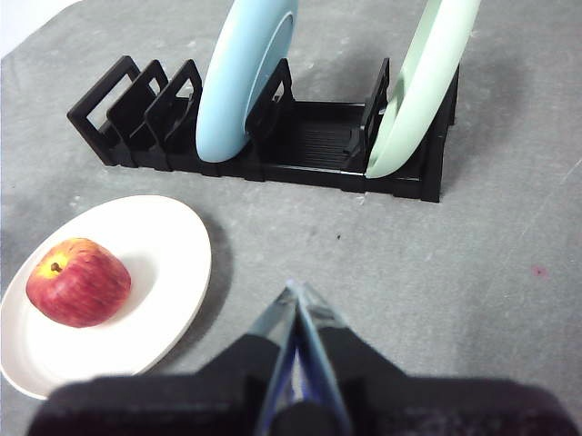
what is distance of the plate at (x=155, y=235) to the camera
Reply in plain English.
The camera sees the plate at (x=155, y=235) at a depth of 0.416 m.
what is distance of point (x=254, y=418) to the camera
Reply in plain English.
The camera sees point (x=254, y=418) at a depth of 0.065 m.
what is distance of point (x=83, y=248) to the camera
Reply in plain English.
The camera sees point (x=83, y=248) at a depth of 0.338 m.
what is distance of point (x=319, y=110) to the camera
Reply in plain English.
The camera sees point (x=319, y=110) at a depth of 0.470 m.
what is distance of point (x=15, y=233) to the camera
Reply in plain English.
The camera sees point (x=15, y=233) at a depth of 0.473 m.
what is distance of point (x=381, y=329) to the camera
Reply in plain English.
The camera sees point (x=381, y=329) at a depth of 0.312 m.
